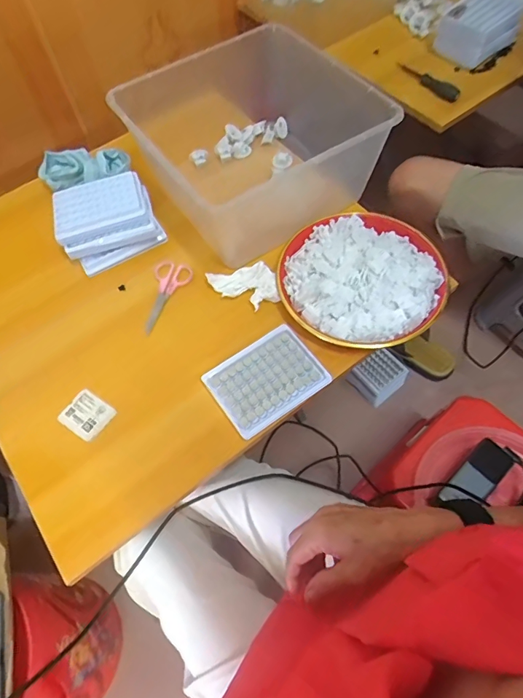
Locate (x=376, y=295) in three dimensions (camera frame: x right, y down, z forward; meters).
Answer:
(0.152, -0.071, 0.588)

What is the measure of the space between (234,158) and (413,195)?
12.74 inches

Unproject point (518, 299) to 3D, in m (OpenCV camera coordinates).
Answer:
(0.582, -0.113, 1.008)

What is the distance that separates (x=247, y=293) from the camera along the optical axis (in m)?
0.61

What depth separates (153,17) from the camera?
88.6 cm

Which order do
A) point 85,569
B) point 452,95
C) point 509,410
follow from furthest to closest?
point 509,410 → point 452,95 → point 85,569

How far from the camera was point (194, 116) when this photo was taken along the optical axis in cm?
91.5

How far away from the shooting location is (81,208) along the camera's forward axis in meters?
0.64

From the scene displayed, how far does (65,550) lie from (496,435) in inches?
25.63

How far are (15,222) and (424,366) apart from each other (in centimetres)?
92.6

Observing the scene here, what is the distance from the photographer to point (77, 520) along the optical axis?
50.3 cm

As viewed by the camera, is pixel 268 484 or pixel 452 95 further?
pixel 452 95

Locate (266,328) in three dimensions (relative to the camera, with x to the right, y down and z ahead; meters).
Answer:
(0.007, -0.028, 0.610)

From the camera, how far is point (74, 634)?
68.2cm

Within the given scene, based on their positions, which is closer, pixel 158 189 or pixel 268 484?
pixel 268 484

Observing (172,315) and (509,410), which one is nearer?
(172,315)

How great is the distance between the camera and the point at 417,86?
805 mm

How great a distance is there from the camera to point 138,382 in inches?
22.47

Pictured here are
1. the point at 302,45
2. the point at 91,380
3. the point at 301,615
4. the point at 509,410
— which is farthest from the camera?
the point at 509,410

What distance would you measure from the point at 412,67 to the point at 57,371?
2.610ft

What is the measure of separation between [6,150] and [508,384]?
122.9cm

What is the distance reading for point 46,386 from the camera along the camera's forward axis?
56.3 cm

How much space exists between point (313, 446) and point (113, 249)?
0.65 meters
